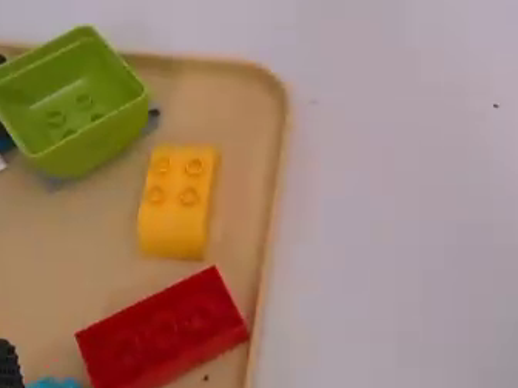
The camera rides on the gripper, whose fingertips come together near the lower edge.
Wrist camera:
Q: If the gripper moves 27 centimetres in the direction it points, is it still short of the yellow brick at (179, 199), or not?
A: nope
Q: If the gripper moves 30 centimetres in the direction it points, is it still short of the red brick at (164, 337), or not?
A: nope
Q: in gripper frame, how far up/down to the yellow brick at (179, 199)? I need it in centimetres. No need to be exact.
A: Move 7 centimetres down.
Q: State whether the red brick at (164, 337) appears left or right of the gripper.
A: Hmm, left.
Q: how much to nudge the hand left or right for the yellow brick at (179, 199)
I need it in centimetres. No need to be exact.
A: Around 6 centimetres to the left.
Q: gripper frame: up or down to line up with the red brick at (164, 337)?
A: Shift down.
